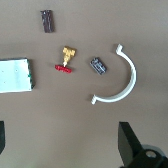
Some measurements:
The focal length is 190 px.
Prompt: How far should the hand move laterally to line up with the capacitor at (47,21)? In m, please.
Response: 0.064 m left

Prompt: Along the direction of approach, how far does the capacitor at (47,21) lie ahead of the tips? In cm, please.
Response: 39.0 cm

